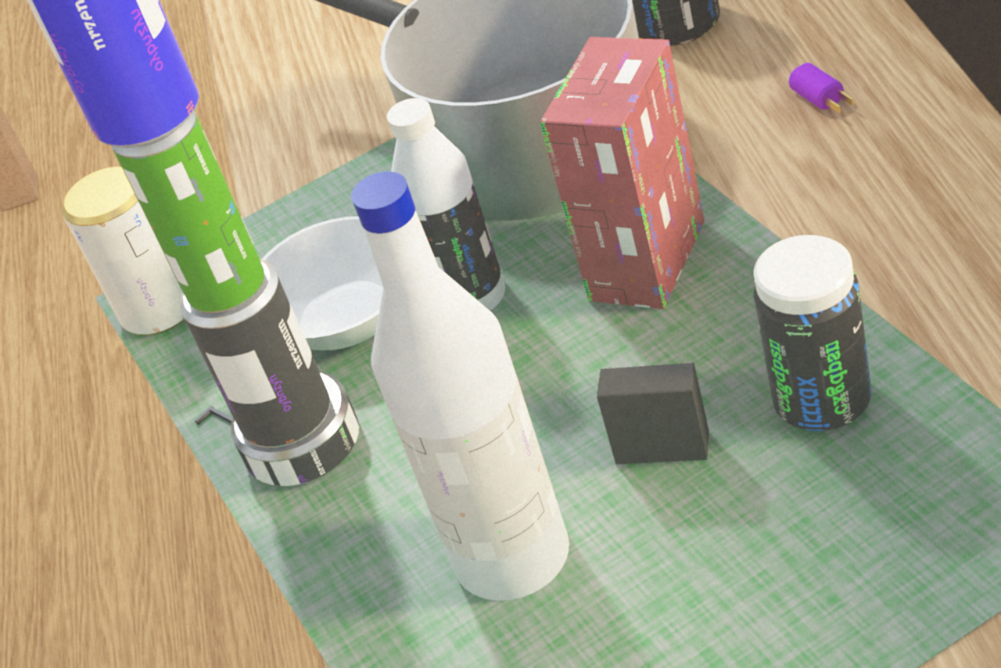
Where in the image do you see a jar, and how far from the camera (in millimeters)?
[812, 332], 1017 millimeters

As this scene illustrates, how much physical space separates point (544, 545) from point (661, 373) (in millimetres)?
132

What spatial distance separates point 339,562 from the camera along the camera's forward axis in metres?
1.099

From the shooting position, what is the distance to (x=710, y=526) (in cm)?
104.8

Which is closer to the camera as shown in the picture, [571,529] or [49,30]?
[49,30]

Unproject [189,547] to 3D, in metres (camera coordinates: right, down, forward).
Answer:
(-0.408, 0.281, 2.205)

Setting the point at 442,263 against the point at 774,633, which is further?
the point at 442,263

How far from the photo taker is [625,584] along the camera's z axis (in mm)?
1031

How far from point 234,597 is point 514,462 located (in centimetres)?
122.8

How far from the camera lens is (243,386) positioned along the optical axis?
109.5 cm

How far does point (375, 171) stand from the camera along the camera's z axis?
1.403m

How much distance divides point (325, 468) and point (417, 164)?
8.57 inches

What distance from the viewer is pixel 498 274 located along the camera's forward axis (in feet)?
4.071

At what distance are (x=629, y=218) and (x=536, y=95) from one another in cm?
14.0

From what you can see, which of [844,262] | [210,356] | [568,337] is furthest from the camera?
[568,337]

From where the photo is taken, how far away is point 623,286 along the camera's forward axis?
1199 millimetres

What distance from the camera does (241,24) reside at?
1.632 meters

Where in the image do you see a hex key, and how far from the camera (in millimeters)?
[215, 413], 1227 millimeters

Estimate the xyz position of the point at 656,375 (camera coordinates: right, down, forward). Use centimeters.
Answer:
(9.9, 2.6, 106.1)
